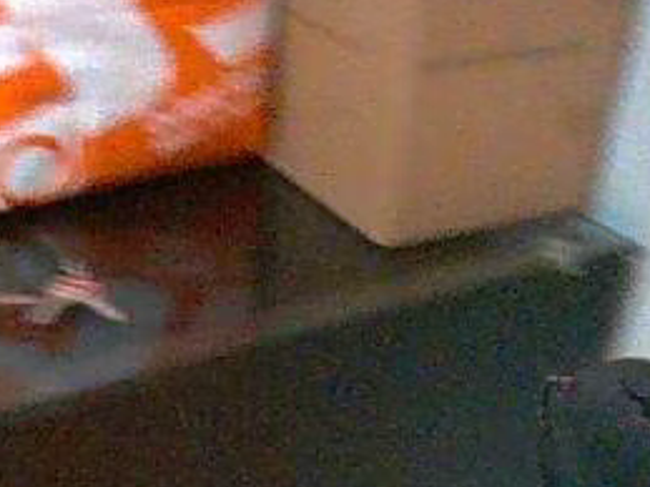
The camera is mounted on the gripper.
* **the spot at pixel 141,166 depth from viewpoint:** 70.0 cm
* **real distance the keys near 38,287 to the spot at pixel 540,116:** 33.1 cm
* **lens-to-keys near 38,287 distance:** 59.1 cm
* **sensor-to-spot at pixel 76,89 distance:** 64.5 cm
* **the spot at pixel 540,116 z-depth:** 68.0 cm
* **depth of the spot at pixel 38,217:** 66.5 cm
